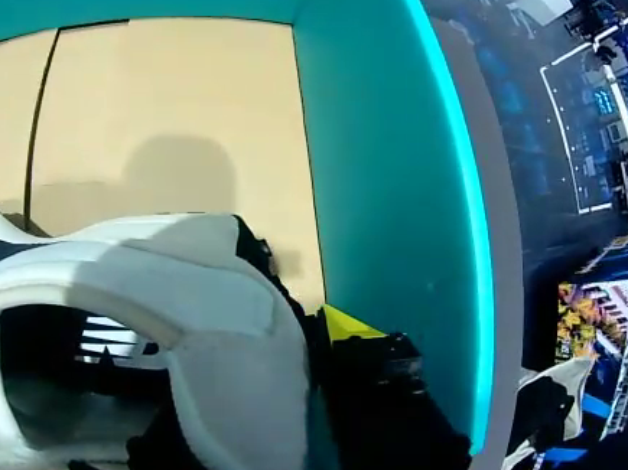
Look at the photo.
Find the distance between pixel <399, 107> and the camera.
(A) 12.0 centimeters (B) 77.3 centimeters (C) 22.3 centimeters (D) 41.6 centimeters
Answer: (A) 12.0 centimeters
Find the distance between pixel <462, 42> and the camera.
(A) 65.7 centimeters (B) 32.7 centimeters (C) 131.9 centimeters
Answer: (B) 32.7 centimeters
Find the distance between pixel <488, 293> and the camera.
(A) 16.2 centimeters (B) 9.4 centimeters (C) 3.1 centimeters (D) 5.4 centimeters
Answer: (B) 9.4 centimeters
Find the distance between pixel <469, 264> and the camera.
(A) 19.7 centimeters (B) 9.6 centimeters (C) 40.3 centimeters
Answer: (B) 9.6 centimeters
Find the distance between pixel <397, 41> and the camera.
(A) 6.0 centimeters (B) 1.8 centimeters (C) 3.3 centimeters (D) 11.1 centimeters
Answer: (D) 11.1 centimeters
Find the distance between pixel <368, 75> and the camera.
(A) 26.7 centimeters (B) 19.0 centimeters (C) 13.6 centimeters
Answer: (C) 13.6 centimeters
